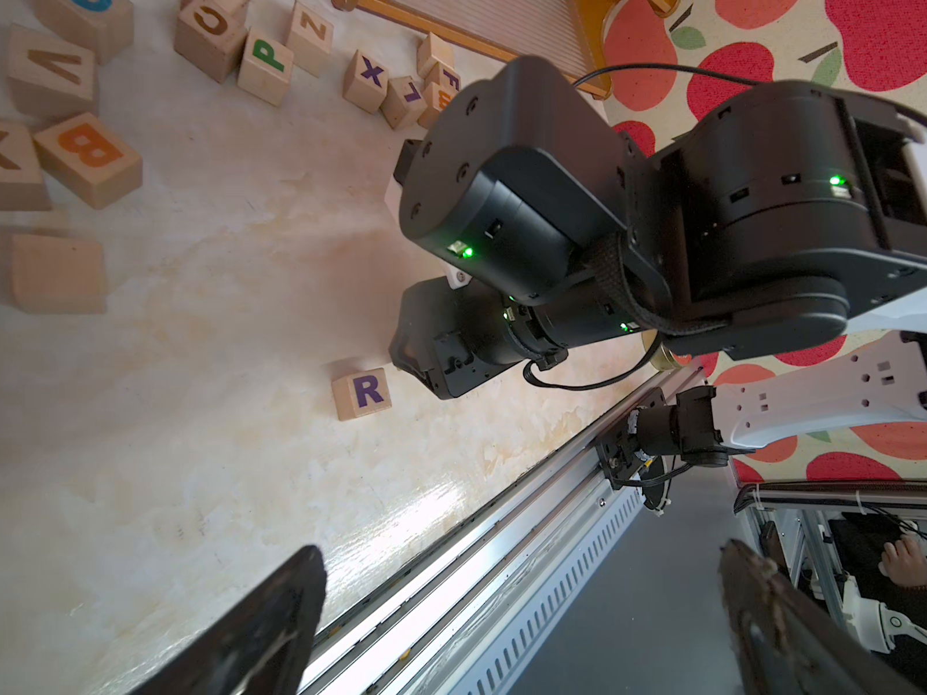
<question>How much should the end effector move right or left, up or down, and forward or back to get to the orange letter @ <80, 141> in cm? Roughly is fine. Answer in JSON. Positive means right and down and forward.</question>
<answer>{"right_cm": -23, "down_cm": -8, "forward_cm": 16}</answer>
